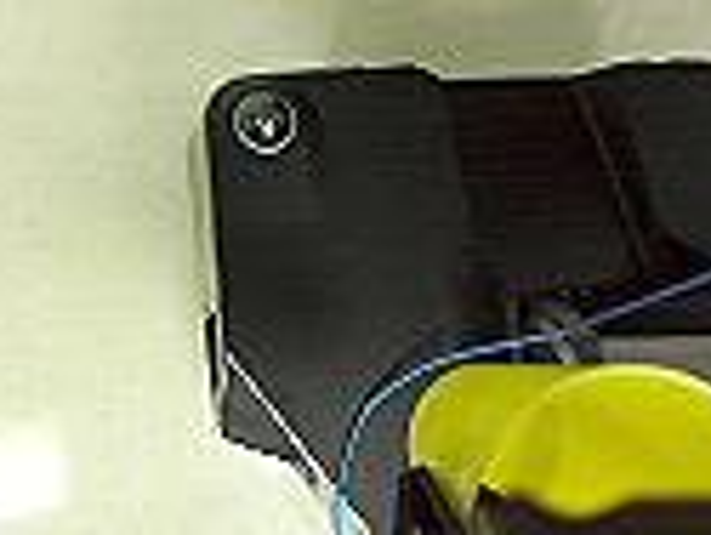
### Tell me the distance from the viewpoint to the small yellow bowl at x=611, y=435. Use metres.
Somewhere near 0.18 m.

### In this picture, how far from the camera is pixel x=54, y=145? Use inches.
27 in.

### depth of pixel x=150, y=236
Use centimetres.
About 70 cm from the camera.

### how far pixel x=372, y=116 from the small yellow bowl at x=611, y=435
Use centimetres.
Around 36 cm.

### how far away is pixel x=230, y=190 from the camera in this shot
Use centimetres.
The depth is 43 cm.

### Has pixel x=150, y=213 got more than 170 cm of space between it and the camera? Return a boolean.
False

